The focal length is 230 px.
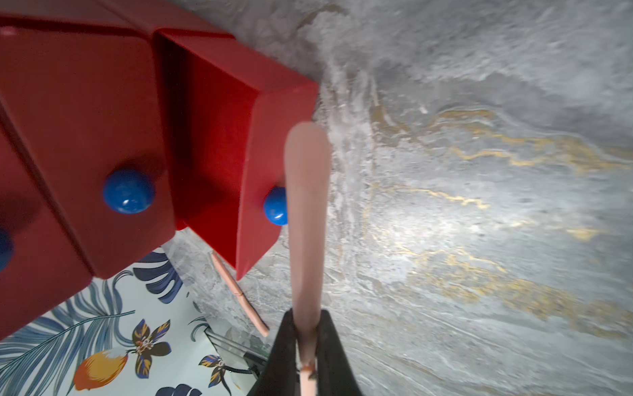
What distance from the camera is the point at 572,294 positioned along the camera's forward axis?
144mm

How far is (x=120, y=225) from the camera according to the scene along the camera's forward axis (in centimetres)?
20.0

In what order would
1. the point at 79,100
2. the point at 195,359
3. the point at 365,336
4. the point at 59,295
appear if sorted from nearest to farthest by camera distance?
the point at 79,100 < the point at 59,295 < the point at 365,336 < the point at 195,359

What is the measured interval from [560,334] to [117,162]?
33.5 centimetres

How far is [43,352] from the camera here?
0.43 m

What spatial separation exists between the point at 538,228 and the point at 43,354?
2.575 feet

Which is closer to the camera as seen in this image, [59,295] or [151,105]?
[151,105]

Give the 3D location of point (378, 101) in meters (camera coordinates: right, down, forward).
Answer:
(0.042, -0.061, 0.154)

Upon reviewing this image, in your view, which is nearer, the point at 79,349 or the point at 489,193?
the point at 489,193

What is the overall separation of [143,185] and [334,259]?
183mm

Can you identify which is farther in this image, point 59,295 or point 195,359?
point 195,359

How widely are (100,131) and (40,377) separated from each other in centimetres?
60.4

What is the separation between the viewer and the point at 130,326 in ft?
1.77

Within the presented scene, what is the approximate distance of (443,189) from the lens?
157 mm

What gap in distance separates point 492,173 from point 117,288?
2.435ft

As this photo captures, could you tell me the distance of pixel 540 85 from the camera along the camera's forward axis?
11.4 centimetres

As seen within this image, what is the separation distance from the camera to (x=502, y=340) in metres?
0.18

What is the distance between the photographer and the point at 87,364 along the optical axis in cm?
47.6

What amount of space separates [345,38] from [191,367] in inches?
31.44

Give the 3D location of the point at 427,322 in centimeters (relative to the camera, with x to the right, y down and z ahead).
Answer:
(10.0, 10.5, 21.1)

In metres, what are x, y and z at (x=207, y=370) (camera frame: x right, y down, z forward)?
(-0.315, 0.465, 0.649)

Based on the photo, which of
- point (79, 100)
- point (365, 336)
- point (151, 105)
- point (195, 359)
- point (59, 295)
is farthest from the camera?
point (195, 359)

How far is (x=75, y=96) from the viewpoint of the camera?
0.13 meters
